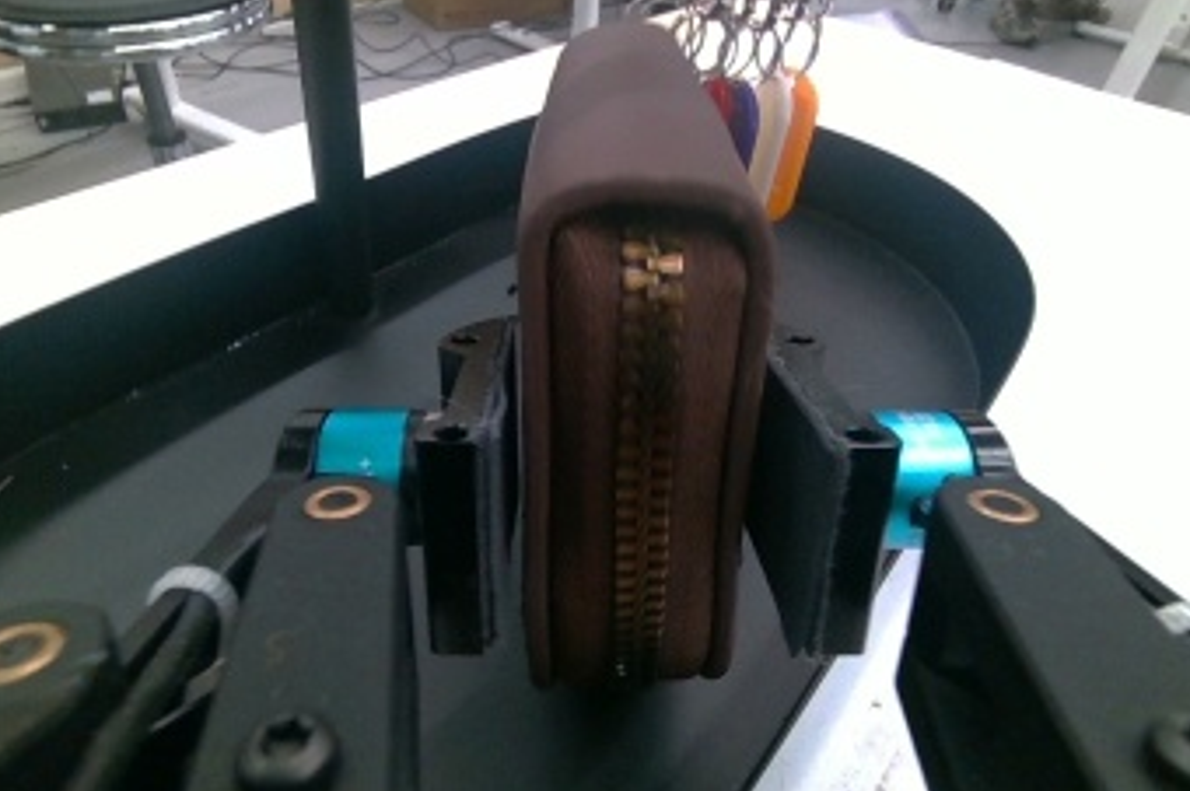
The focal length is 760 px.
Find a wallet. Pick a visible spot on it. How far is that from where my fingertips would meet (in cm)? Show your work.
Where the fingertips would meet: at (625, 428), depth ≈ 11.4 cm
Wallet: at (642, 379), depth ≈ 7.9 cm
Ahead = object depth - fingertip depth = 7.9 - 11.4 = -3.5 cm
Right of the fingertips ≈ -0.1 cm
Down from the fingertips ≈ -0.7 cm
Straight-line distance = sqrt(ahead^2 + right^2 + down^2) = sqrt((-3.5)^2 + (-0.1)^2 + (-0.7)^2) = 3.6 cm
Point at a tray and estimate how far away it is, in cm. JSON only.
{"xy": [78, 467], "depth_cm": 15.8}
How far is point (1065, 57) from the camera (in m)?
2.509
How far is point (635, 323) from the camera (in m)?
0.077
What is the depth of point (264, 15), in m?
0.879
